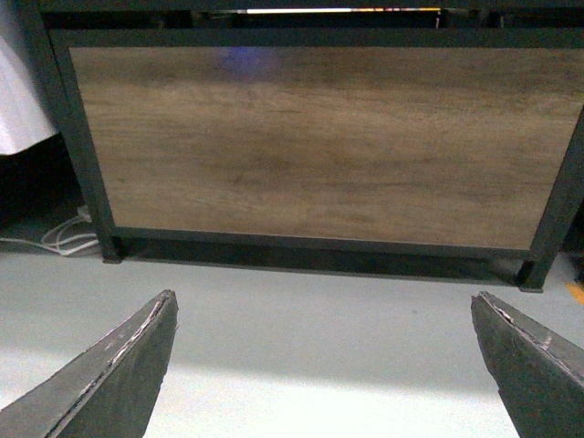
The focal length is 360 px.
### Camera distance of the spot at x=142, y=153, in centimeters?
78.2 centimeters or so.

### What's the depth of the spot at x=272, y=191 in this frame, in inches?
Its depth is about 31.2 inches.

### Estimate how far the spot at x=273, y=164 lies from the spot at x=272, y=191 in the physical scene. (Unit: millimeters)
It comes to 62 millimeters.

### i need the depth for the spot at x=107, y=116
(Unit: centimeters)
That's 74.7 centimeters.

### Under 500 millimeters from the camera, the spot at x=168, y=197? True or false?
False.

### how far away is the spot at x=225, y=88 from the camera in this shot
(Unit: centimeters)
Around 68.8 centimeters.

